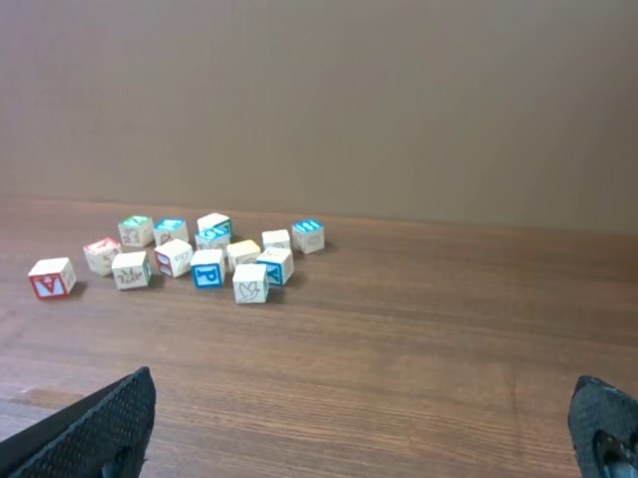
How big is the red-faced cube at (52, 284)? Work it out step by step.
Physical size: about 4.1 cm
Endpoints: (49, 260), (55, 298)
Size in the image = sqrt((55 - 49)^2 + (298 - 260)^2) = 38 px
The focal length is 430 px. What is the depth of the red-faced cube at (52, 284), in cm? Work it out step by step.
Depth = focal length * physical size / size in the image = 430 * 4.1 / 38 = 46.4 cm
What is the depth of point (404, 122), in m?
0.567
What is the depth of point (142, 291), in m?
0.457
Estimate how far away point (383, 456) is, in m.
0.284
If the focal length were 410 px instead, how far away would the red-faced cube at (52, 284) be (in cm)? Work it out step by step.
Depth = focal length * physical size / size in the image = 410 * 4.1 / 38 = 44.2 cm
